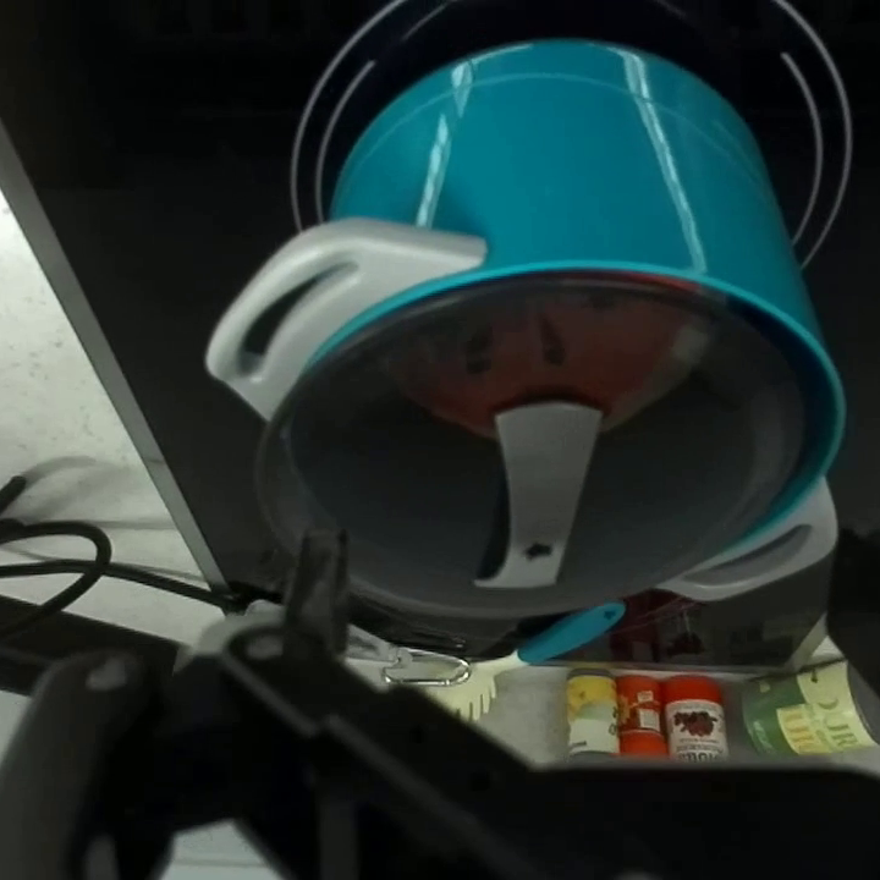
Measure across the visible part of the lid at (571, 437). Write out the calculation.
Physical size ~ 11.0 cm
Endpoints: (258, 490), (801, 399)
Apparent size = sqrt((801 - 258)**2 + (490 - 399)**2) = 551 px
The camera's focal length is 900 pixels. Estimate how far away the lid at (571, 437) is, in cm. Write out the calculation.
Distance from the camera = focal length * physical size / apparent size = 900 * 11.0 / 551 = 18.0 cm
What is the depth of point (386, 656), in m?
0.47
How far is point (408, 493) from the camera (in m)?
0.19
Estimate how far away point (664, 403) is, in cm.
17.2
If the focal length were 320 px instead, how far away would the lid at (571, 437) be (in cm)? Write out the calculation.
Distance from the camera = focal length * physical size / apparent size = 320 * 11.0 / 551 = 6.4 cm
